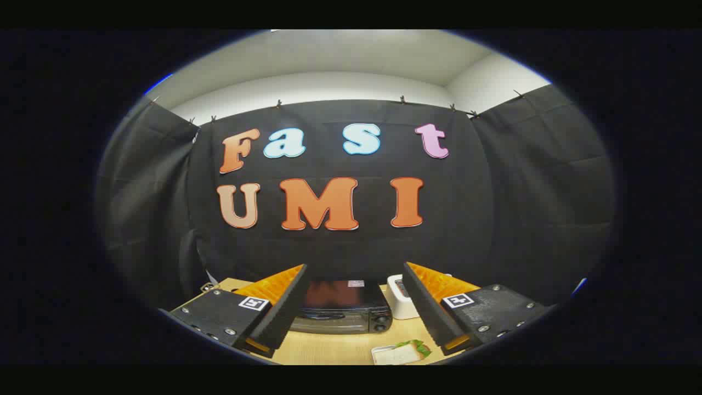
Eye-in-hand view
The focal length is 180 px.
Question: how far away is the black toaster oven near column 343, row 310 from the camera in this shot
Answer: 36.2 centimetres

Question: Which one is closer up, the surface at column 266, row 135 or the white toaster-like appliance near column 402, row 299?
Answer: the white toaster-like appliance near column 402, row 299

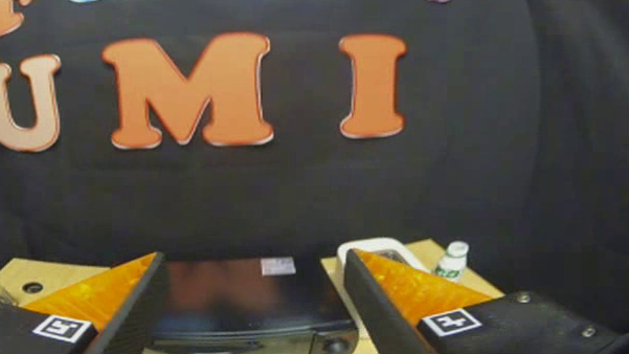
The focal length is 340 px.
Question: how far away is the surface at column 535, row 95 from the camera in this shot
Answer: 82.1 centimetres

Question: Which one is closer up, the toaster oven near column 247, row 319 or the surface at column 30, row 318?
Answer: the surface at column 30, row 318

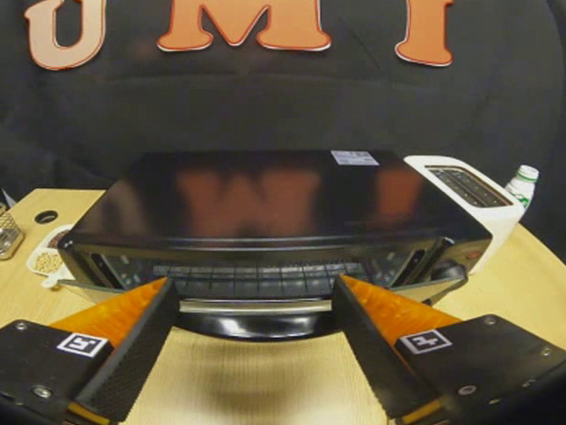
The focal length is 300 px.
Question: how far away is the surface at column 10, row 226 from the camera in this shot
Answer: 40.4 centimetres

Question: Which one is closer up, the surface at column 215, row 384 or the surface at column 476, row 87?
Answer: the surface at column 215, row 384

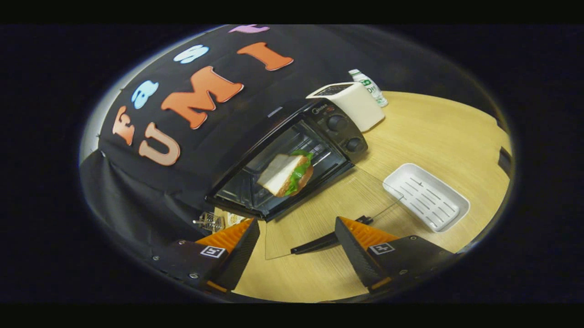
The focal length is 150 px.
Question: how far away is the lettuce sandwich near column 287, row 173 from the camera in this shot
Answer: 30.8 centimetres

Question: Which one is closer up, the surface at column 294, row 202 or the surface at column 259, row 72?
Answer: the surface at column 294, row 202

